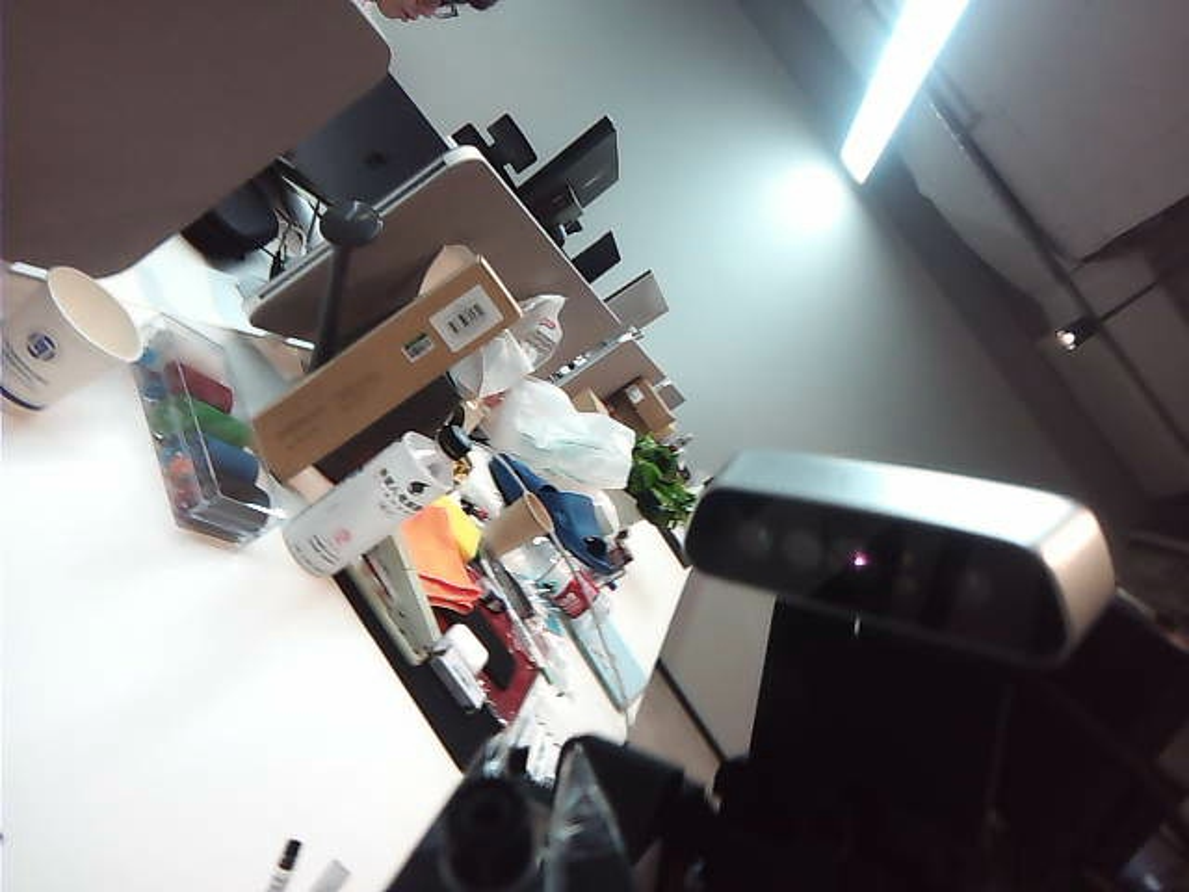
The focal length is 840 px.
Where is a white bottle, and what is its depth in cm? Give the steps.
Pixel: (348, 521)
Edges: (296, 560), (463, 434)
Size in the image = √((463 - 296)² + (560 - 434)²) = 209 px
Actual size ≈ 19.4 cm
Depth = focal length · actual size / size in the image = 840 · 19.4 / 209 = 78.0 cm
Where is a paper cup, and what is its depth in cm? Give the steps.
Pixel: (71, 333)
Edges: (34, 293), (82, 386)
Size in the image = √((82 - 34)² + (386 - 293)²) = 105 px
Actual size ≈ 6.5 cm
Depth = focal length · actual size / size in the image = 840 · 6.5 / 105 = 52.0 cm
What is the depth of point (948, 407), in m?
4.604
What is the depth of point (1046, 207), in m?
3.728
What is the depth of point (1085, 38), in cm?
285.5
